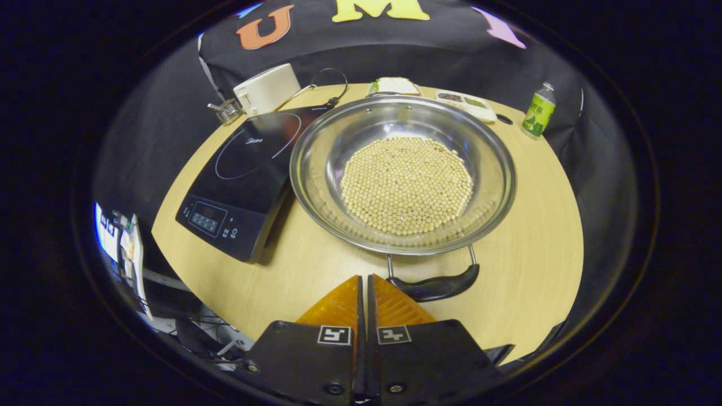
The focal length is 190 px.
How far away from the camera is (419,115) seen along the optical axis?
25.4 centimetres

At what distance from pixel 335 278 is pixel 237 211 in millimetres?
160

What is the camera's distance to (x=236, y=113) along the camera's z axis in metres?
0.48

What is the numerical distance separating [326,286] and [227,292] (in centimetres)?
16.9

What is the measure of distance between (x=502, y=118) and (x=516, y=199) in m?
0.32

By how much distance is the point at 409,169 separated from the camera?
0.24m

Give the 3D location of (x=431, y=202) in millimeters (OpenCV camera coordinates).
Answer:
(85, -7, 215)

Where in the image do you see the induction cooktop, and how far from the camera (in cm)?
(248, 169), 24.1 cm

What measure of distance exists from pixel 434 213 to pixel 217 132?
31.33 inches

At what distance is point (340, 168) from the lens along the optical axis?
0.25 meters

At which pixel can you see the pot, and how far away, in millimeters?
[403, 175], 239 millimeters

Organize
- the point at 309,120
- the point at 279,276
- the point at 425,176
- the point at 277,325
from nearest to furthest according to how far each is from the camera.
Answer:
the point at 277,325 → the point at 279,276 → the point at 425,176 → the point at 309,120

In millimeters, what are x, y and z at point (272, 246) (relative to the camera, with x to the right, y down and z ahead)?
(-125, 62, 226)

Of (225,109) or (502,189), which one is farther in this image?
(225,109)

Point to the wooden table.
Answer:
(524,225)

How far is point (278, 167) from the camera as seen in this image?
0.771 feet

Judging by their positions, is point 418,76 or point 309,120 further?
point 418,76

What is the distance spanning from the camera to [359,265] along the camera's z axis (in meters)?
0.20

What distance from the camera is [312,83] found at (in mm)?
504

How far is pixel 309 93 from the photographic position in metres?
0.52
